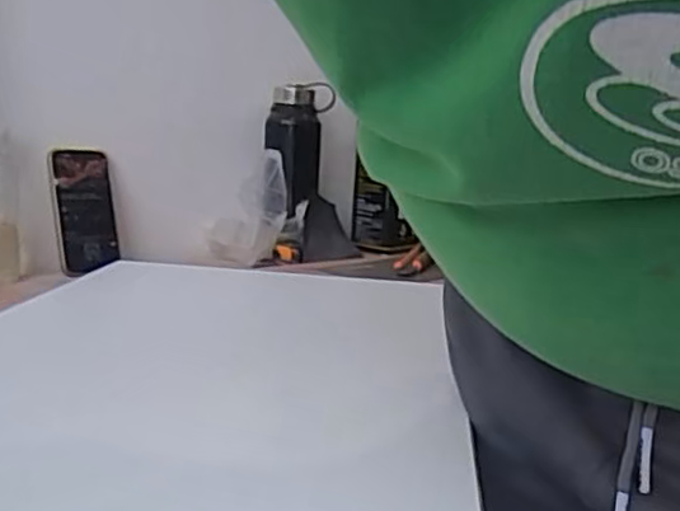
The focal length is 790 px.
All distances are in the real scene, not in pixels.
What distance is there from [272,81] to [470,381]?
2.550 feet

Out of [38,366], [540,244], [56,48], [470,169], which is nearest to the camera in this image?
[470,169]

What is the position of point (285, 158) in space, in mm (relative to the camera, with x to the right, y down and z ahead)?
(-80, -143, 1155)

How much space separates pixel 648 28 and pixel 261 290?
809mm

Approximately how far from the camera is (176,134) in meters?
1.09

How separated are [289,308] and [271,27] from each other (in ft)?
1.45

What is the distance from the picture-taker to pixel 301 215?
3.819 feet

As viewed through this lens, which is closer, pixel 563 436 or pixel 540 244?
pixel 540 244

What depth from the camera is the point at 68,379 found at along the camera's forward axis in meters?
0.74

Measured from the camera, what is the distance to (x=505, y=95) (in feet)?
0.68

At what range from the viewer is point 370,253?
4.130 ft

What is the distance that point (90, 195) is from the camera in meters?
1.02

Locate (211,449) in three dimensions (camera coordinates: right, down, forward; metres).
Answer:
(-0.134, 0.203, 0.823)

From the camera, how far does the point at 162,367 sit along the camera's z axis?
2.712 ft

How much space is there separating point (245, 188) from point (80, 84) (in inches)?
10.49

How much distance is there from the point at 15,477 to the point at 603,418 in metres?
0.49

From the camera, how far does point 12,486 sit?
0.66 m

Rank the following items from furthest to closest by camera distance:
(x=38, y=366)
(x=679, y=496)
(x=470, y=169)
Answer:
(x=38, y=366)
(x=679, y=496)
(x=470, y=169)

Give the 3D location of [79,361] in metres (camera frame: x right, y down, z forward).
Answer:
(-0.250, 0.102, 0.755)

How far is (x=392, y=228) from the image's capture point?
4.191 ft

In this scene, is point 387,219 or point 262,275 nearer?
point 262,275

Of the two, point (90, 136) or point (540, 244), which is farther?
point (90, 136)

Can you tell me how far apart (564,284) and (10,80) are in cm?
80.7
